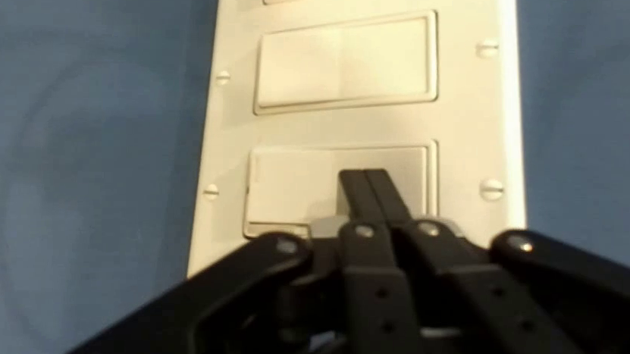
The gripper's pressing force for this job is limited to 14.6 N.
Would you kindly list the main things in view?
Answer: Switch panel, rocker switches, screws, black gripper, blue surface
Depth of the white switch plate at (468,117) from the viewer (meters)?
Answer: About 0.175 meters.
Camera distance of point (396,164) (meters)?
Answer: 0.178 meters or so.
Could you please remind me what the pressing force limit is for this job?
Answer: 14.6 N
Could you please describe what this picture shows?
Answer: A black gripper is positioned over a pale switch panel with wide rocker switches and screws, set against a blue surface.
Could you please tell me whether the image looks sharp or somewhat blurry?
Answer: Somewhat blurry
